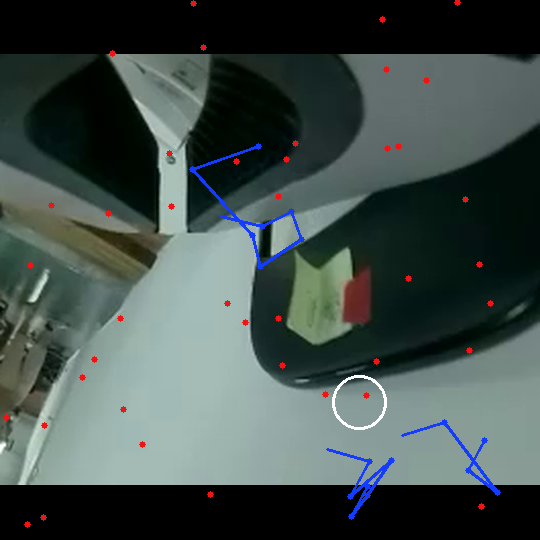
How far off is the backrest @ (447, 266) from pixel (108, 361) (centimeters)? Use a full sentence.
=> The 3D distance between pixel (108, 361) and the backrest @ (447, 266) comes to 149.4 cm.
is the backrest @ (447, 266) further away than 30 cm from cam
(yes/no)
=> No
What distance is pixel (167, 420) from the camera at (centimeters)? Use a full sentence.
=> The camera sees pixel (167, 420) at a depth of 52.2 cm.
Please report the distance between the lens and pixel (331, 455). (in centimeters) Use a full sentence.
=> The distance from the camera to pixel (331, 455) is 25.4 cm.
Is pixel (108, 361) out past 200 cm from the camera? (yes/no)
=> No
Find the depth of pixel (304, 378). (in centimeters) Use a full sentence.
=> Pixel (304, 378) sits 28.4 cm from the camera.
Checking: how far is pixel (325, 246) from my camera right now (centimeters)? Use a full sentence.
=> Pixel (325, 246) lies at roughly 32.3 cm from the camera.
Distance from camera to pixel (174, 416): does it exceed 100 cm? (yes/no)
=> No
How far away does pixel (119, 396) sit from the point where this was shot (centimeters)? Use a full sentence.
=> The distance from the camera to pixel (119, 396) is 86.6 cm.
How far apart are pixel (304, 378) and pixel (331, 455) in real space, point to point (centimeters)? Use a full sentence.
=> Pixel (304, 378) and pixel (331, 455) sit about 7.7 cm from each other.
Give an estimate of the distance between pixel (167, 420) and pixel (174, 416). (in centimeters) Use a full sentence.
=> The direct distance between pixel (167, 420) and pixel (174, 416) works out to 2.5 cm.
